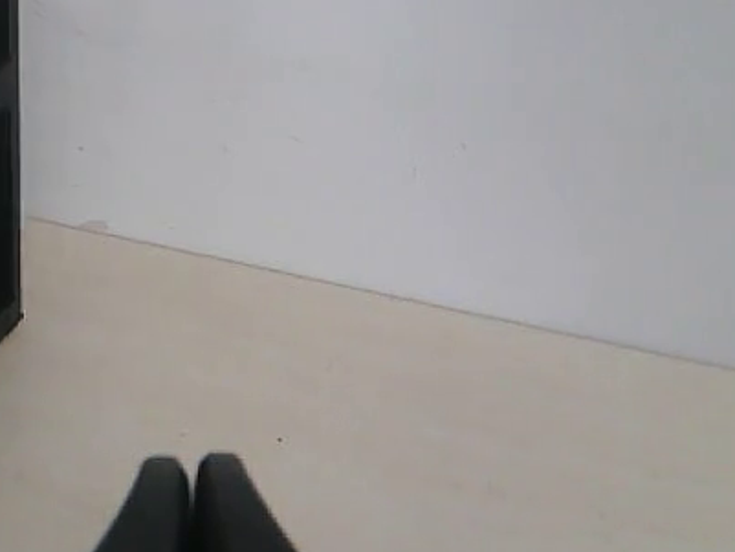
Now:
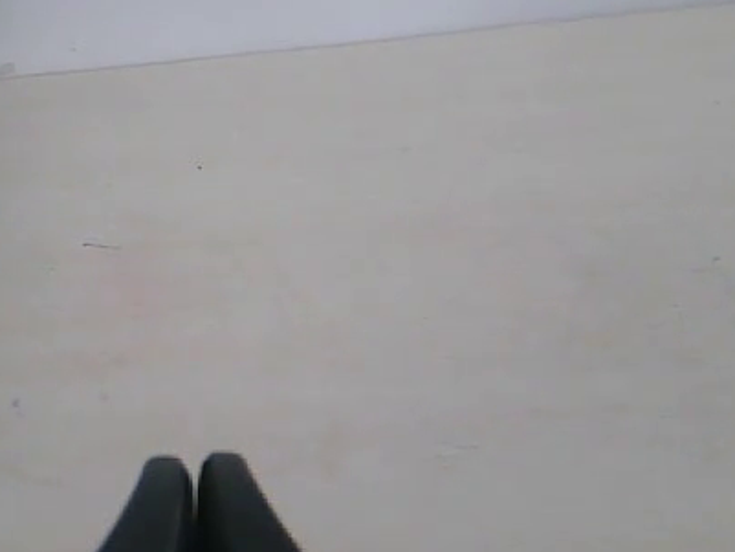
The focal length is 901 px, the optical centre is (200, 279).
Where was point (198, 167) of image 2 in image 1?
[275, 441]
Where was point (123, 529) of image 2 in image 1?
on the gripper
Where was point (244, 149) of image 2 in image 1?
[324, 430]
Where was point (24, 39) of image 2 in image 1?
[126, 207]
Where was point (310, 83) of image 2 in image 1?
[400, 355]
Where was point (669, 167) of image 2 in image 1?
out of view
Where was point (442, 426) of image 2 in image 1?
out of view
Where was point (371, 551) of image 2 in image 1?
out of view
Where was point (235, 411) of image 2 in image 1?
out of view
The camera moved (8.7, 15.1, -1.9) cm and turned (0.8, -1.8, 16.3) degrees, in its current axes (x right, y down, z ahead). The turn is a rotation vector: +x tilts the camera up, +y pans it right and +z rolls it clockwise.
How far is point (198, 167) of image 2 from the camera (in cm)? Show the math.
In image 1: (275, 441)
Lens distortion: small
With the camera's turn undone = (275, 441) rotated by (-0.8, 1.8, -16.3) degrees = (348, 423)
Shift in y = 423 - 167 = 256 px
Pixels from centre = 423 - 279 = 144 px
Depth = (focal length * move down - pixels from centre * move ahead) / shift = (901 * 15.1 - 144 * (-1.9)) / 256 = (13605.1 - (-273.6)) / 256 = 13878.7 / 256 = 54.2 cm
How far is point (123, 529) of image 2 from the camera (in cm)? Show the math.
In image 1: it moves with the camera, so can't triangulate
Depth by eye ≈ 9.4 cm
